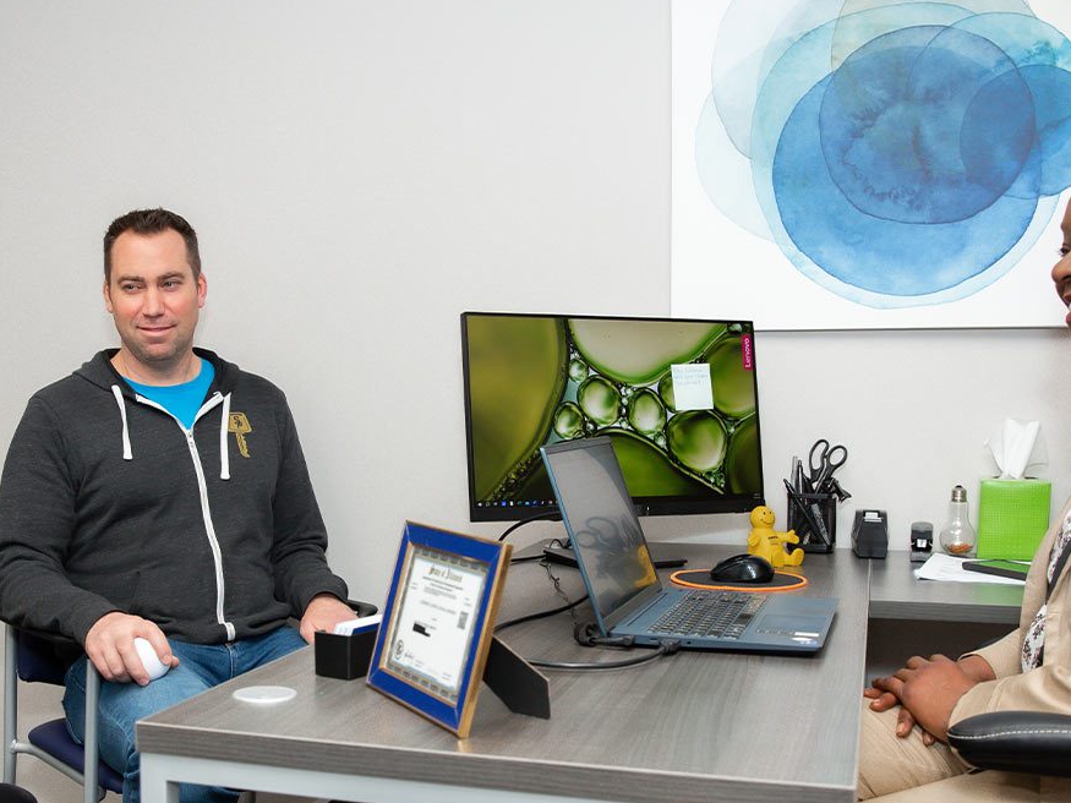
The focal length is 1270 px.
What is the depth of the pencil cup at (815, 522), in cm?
247.1
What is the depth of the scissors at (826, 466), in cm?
256.6
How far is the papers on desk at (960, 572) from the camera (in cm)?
226.8
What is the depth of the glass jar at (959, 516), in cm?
245.9
